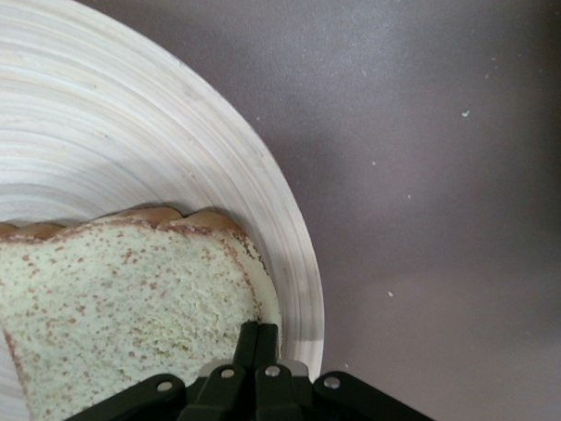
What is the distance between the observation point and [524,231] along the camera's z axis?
207mm

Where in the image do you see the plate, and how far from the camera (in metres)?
(123, 128), 0.160 metres

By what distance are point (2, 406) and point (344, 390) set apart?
221 mm

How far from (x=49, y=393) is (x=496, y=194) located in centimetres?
25.5

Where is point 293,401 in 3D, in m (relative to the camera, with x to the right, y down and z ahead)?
(0.003, 0.053, 0.098)

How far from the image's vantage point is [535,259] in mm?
212

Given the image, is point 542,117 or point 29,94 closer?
point 29,94

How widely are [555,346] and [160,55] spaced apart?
0.282 m

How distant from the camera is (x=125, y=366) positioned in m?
0.171

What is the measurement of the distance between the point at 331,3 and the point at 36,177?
166 mm

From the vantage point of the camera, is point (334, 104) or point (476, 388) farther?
point (476, 388)

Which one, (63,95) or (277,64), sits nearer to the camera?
(63,95)

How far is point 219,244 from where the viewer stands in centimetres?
15.3

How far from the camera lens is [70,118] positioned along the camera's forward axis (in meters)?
0.160

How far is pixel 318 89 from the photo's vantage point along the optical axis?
184 mm

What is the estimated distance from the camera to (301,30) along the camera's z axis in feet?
0.578

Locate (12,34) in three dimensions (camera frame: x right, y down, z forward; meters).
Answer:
(-0.105, -0.069, 0.140)

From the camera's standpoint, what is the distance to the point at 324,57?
18.0 centimetres
